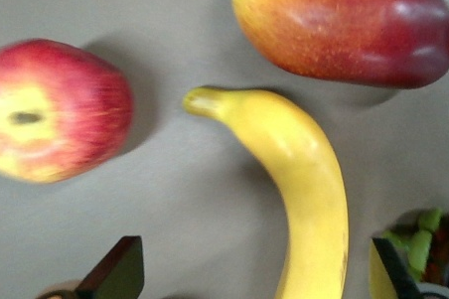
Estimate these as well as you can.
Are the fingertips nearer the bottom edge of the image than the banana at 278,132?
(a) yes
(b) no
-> (a) yes
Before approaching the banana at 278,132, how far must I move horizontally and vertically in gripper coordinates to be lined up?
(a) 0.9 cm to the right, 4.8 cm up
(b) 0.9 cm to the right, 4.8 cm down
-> (a) 0.9 cm to the right, 4.8 cm up
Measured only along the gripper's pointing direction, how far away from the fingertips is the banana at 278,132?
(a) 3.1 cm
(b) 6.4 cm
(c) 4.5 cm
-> (c) 4.5 cm
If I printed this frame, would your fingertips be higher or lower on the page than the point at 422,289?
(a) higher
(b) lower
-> (a) higher
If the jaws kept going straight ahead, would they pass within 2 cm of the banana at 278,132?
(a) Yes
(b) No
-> (b) No
